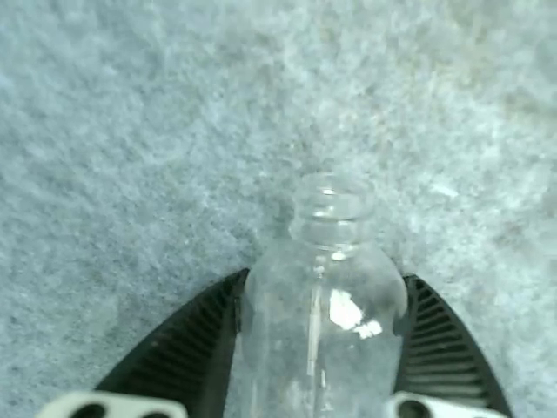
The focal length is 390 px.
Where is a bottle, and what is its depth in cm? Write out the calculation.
Pixel: (325, 298)
Edges: (243, 295), (406, 295)
Size in the image = 406 − 243 = 163 px
Actual size ≈ 4.5 cm
Distance from the camera = focal length × actual size / size in the image = 390 × 4.5 / 163 = 10.8 cm
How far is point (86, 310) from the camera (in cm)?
12.5
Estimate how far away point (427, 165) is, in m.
0.11
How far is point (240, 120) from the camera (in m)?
0.10
